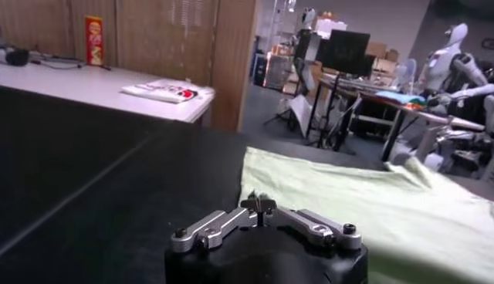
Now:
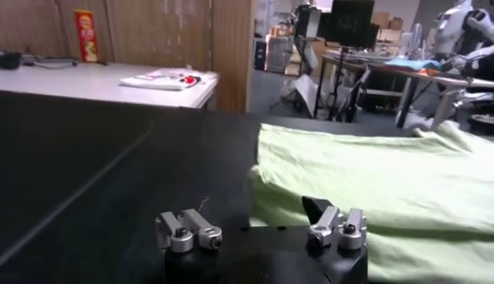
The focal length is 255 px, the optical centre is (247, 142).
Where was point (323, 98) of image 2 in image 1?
[316, 119]
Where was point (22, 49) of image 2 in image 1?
[30, 46]
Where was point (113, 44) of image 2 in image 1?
[118, 50]
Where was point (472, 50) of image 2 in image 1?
[459, 89]
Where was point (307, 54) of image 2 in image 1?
[305, 76]
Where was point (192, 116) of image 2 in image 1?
[185, 131]
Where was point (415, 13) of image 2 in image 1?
[411, 47]
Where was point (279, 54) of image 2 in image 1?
[279, 72]
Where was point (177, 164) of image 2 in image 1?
[166, 175]
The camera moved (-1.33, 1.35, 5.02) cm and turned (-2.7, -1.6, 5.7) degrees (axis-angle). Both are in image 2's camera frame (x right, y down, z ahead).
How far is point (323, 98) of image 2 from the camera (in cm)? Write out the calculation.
In image 1: (316, 119)
Lens distortion: small
With the camera's turn undone = (316, 119) rotated by (2.7, 1.6, -5.7) degrees = (321, 99)
Disparity in x = 321 - 323 = -2 px, too small to triangulate
Estimated depth ≈ 351.4 cm
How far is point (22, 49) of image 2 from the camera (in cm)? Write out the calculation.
In image 1: (30, 46)
Lens distortion: small
With the camera's turn undone = (30, 46) rotated by (2.7, 1.6, -5.7) degrees = (30, 56)
Disparity in x = 30 - 22 = 8 px, too small to triangulate
Estimated depth ≈ 138.9 cm
